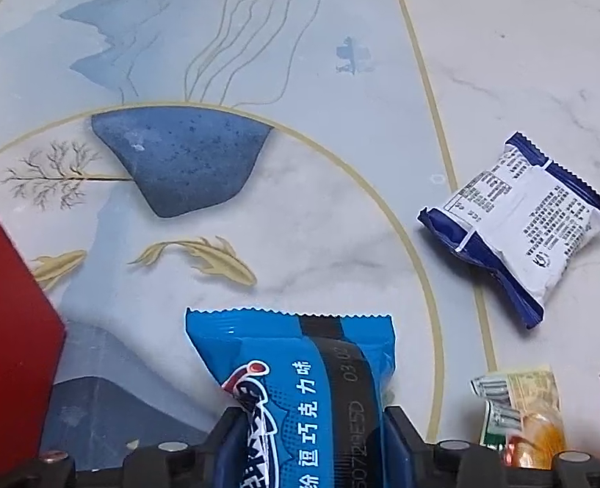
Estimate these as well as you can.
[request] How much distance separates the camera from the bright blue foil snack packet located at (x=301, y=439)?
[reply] That's 12.8 cm.
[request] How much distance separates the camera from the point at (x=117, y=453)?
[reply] That's 17.3 cm.
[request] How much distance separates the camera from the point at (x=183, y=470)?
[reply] That's 9.8 cm.
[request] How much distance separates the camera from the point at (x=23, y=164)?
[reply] That's 24.6 cm.
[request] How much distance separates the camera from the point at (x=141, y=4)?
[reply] That's 32.9 cm.
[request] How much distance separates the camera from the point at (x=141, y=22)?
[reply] That's 31.6 cm.
